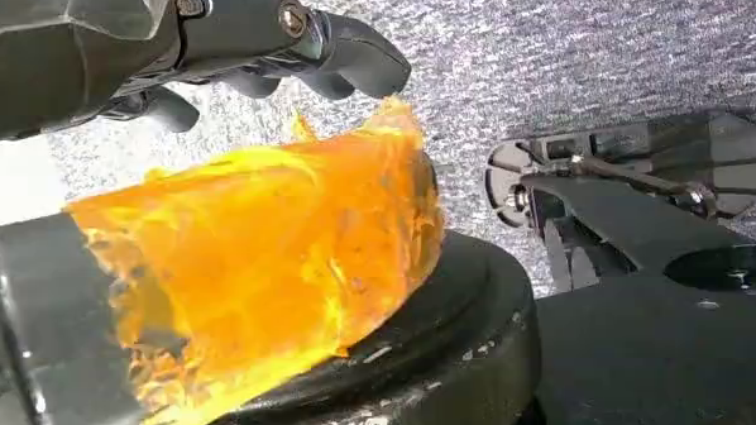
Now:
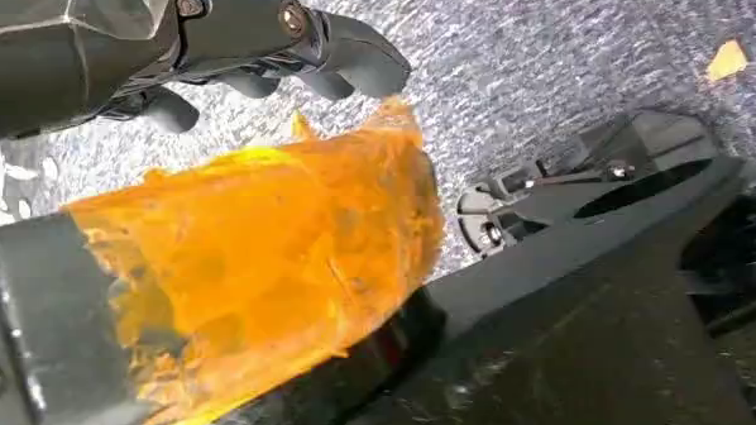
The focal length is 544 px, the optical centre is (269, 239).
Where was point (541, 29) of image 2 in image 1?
out of view
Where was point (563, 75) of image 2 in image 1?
[656, 47]
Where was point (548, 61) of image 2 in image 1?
[646, 27]
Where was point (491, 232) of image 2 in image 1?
[518, 196]
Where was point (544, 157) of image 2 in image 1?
[599, 132]
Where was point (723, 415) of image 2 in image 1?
out of view
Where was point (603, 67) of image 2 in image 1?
[704, 51]
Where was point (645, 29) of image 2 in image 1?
out of view
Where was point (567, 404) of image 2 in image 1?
out of view
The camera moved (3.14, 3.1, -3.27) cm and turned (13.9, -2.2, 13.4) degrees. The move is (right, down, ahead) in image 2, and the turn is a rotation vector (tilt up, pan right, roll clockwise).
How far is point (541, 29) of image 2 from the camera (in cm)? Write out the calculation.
Same point in image 1: out of view, so can't triangulate
Depth by eye ~ 49.5 cm
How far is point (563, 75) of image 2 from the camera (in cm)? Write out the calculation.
Same point in image 1: (656, 47)
Lens distortion: small
Without the rotation = (656, 47) rotated by (-13.9, 2.2, -13.4) degrees = (621, 101)
Parallax in x = 621 - 563 = 58 px
Pixels from centre = 621 - 269 = 352 px
Depth = (focal length * move right - pixels from centre * move ahead) / parallax = (544 * 3.14 - 352 * (-3.27)) / 58 = (1708.16 - (-1151.04)) / 58 = 2859.2 / 58 = 49.3 cm
